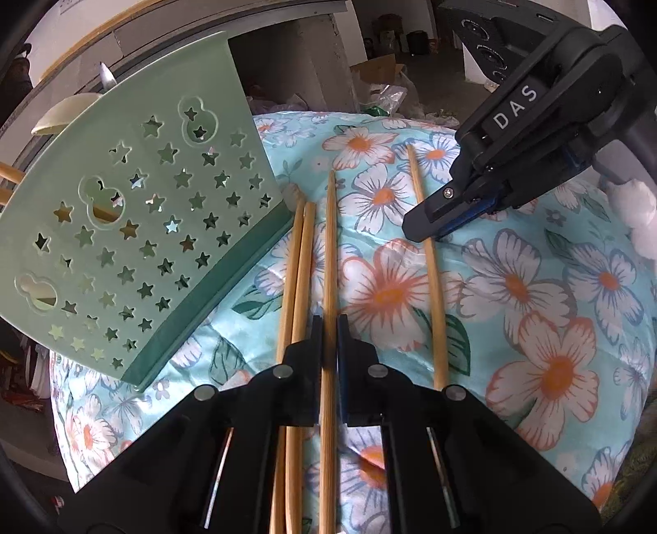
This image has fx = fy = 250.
What's the z-distance of pixel column 254, row 318 from the camera?
Options: 6.7 centimeters | 4.7 centimeters | 9.5 centimeters | 13.6 centimeters
13.6 centimeters
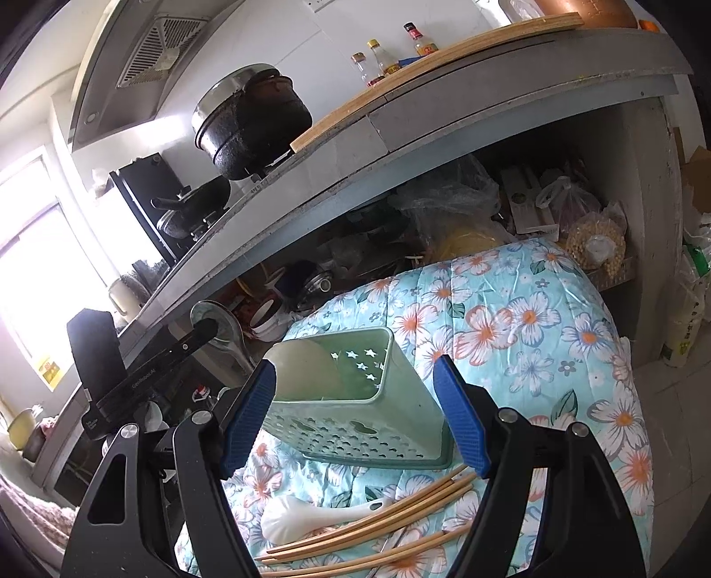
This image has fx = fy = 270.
What's the z-distance of pixel column 268, row 338 from the camera?
Options: 47.5 centimeters | 90.7 centimeters | 13.0 centimeters | 24.8 centimeters
90.7 centimeters
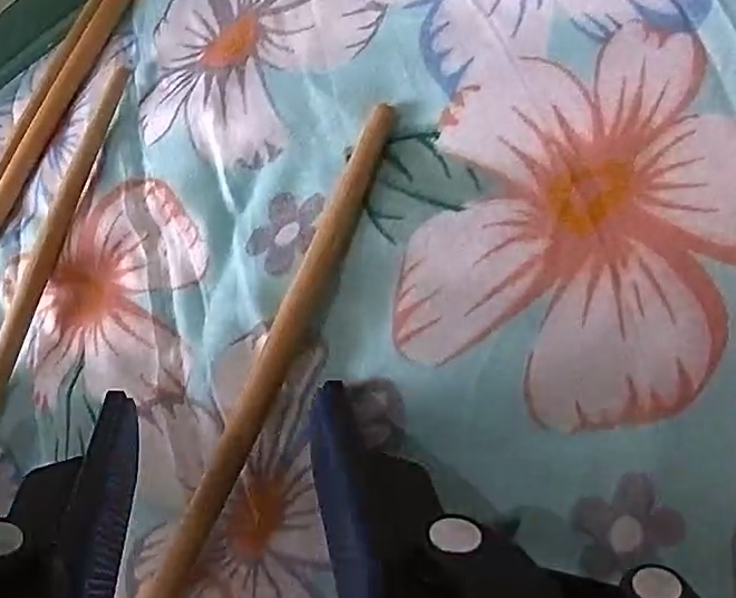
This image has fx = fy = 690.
What's the z-distance of pixel column 317, row 256 from the camera?
Options: 13.1 centimeters | 8.8 centimeters | 19.5 centimeters | 5.9 centimeters
13.1 centimeters
